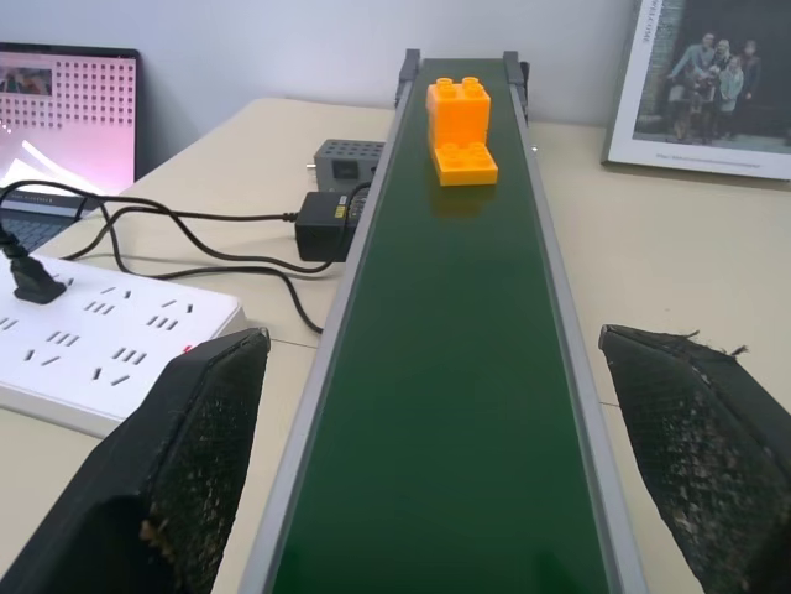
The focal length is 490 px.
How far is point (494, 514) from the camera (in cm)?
13.6
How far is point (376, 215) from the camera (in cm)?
27.0
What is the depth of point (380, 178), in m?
0.30
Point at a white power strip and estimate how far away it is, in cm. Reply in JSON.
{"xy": [83, 358], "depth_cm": 24.4}
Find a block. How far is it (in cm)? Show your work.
Pixel: (462, 166)
Endpoints: (435, 165), (495, 163)
Apparent size = √((495 − 435)² + (165 − 163)²) = 60 px
Real size ≈ 3.7 cm
Distance from the camera = focal length × real size ÷ apparent size = 490 × 3.7 ÷ 60 = 30.2 cm
